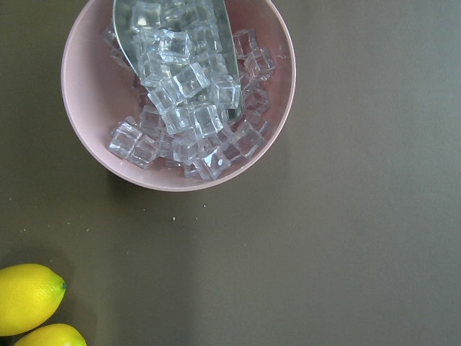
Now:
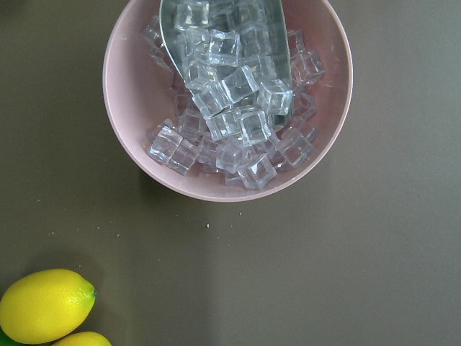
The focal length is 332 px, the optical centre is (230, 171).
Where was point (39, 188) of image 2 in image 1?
[10, 187]
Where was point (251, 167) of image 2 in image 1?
[204, 158]
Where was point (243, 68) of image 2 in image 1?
[193, 64]
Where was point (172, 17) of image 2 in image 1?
[127, 19]
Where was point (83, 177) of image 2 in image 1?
[52, 175]
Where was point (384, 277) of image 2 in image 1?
[343, 263]
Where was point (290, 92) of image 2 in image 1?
[238, 87]
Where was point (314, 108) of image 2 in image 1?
[268, 102]
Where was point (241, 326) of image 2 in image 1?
[208, 314]
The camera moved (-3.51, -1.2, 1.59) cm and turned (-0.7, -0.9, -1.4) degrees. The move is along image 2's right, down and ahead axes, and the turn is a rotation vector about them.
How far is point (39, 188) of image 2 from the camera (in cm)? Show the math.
Match in image 1: (10, 187)
Lens distortion: small
Without the rotation = (10, 187) rotated by (0.7, 0.9, 1.4) degrees = (17, 178)
Disparity in x = 17 - 39 = -22 px
Pixels from centre = 17 - 230 = -213 px
Depth = (focal length * move right - pixels from centre * move ahead) / disparity = (332 * (-3.51) - (-213) * 1.59) / (-22) = (-1165.32 - (-338.67)) / (-22) = -826.65 / (-22) = 37.6 cm
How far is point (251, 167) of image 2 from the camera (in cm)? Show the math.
Match in image 1: (204, 158)
Lens distortion: small
Without the rotation = (204, 158) rotated by (0.7, 0.9, 1.4) degrees = (210, 153)
Disparity in x = 210 - 251 = -41 px
Pixels from centre = 210 - 230 = -20 px
Depth = (focal length * move right - pixels from centre * move ahead) / disparity = (332 * (-3.51) - (-20) * 1.59) / (-41) = (-1165.32 - (-31.8)) / (-41) = -1133.52 / (-41) = 27.6 cm
